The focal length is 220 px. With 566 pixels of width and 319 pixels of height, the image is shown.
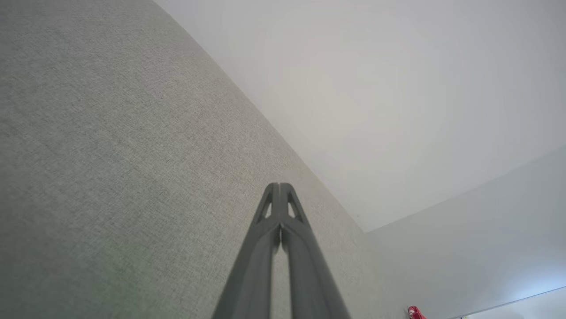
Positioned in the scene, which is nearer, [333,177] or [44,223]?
[44,223]

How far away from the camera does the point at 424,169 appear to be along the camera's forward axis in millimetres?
701

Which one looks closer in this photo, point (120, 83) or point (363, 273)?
point (120, 83)

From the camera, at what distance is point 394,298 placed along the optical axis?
0.454m

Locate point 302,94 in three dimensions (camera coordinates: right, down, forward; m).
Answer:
(0.058, -0.221, 0.636)

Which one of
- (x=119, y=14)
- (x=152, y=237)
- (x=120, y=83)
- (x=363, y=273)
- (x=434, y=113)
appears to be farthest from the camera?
(x=434, y=113)

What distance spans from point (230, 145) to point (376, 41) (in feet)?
1.616

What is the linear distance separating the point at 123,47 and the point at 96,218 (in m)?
0.216

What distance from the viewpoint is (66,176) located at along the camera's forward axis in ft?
0.463

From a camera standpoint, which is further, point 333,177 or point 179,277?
point 333,177

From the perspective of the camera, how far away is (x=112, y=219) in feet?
0.492

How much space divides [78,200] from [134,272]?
0.204 ft

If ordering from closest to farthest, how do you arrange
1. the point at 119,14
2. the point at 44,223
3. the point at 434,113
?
the point at 44,223 → the point at 119,14 → the point at 434,113

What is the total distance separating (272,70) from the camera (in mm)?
612

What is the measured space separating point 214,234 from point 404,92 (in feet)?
2.042

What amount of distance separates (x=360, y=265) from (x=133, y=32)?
51.7 centimetres

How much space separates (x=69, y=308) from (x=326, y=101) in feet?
2.107

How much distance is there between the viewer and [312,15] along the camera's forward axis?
52.7 cm

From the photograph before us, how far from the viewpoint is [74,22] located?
21.5 cm

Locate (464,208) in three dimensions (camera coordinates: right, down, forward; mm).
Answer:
(651, 141, 755)

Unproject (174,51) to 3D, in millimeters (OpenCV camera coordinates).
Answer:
(-168, -181, 327)

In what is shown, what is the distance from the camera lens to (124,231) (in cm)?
15.2

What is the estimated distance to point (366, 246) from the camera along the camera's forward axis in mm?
484
